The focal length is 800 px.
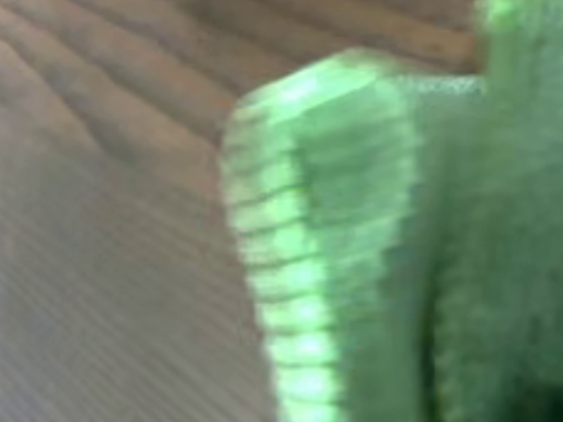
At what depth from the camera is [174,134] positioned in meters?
0.229

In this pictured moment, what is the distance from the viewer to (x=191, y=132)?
22.3 centimetres

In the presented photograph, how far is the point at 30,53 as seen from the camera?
0.974ft

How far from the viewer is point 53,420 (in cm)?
25.8

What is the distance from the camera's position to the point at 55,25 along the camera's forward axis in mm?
286

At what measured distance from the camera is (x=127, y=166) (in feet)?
0.799

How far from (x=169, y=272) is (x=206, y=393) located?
35mm

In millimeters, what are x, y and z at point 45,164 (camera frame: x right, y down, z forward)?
(-75, -16, 279)

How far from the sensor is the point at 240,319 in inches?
7.90

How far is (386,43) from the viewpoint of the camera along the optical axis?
0.571ft

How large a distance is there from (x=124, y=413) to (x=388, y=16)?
0.131 metres

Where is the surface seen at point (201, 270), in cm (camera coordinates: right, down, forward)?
(-1.9, 1.5, 21.3)

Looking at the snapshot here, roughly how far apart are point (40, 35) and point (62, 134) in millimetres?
43

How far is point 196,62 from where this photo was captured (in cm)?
22.5

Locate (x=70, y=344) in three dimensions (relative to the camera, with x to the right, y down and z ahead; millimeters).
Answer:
(-61, 39, 256)

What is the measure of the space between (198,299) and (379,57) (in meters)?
0.080
